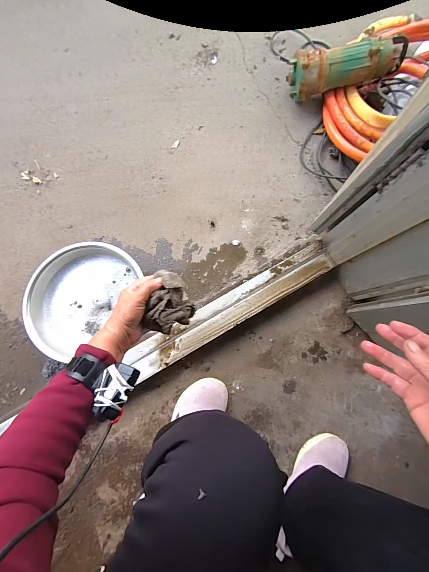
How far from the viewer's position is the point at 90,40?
100.3 cm

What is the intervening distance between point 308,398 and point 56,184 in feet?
3.156

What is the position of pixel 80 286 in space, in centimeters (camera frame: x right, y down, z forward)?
(-36.8, 0.0, 73.4)

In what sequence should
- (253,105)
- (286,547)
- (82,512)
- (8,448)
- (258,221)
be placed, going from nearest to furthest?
(8,448)
(286,547)
(82,512)
(258,221)
(253,105)

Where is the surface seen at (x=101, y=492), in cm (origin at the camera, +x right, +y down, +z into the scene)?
(-25.5, 46.6, 60.4)

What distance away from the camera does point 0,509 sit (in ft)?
0.769

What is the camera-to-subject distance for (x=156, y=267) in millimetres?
782

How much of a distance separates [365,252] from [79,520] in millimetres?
852

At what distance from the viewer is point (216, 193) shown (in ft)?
2.780

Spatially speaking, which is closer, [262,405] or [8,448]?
[8,448]

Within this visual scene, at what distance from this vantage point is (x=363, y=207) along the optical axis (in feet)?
1.618

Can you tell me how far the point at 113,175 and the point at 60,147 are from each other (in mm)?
214

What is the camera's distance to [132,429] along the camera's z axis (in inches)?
24.59

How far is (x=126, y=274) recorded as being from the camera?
2.399ft

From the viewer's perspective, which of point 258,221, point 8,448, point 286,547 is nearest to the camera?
point 8,448

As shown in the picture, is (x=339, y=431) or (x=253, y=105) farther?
(x=253, y=105)

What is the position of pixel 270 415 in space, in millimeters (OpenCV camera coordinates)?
(134, 309, 638)

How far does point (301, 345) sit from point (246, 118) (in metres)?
0.787

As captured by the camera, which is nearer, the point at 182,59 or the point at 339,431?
the point at 339,431

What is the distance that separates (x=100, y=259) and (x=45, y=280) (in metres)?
0.150

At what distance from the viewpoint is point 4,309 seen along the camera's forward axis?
30.00 inches

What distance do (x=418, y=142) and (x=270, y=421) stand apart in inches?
23.67

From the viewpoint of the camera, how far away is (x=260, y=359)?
0.658 meters
